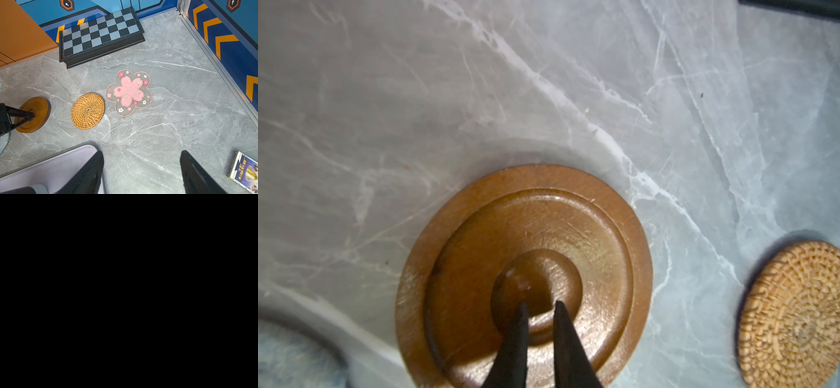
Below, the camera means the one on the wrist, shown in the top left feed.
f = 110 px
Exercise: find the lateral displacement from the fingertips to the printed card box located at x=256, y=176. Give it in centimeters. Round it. 24 to the right
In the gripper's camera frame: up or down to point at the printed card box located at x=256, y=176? down
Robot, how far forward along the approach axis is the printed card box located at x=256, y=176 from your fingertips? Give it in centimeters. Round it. 7
